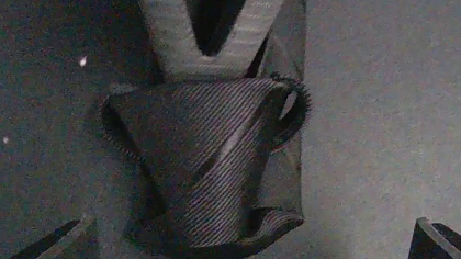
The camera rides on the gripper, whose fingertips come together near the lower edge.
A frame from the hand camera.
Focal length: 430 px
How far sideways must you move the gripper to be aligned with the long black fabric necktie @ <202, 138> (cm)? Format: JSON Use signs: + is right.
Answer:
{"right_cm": -1.2}
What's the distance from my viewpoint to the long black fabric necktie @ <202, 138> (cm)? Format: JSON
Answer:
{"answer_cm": 9.7}
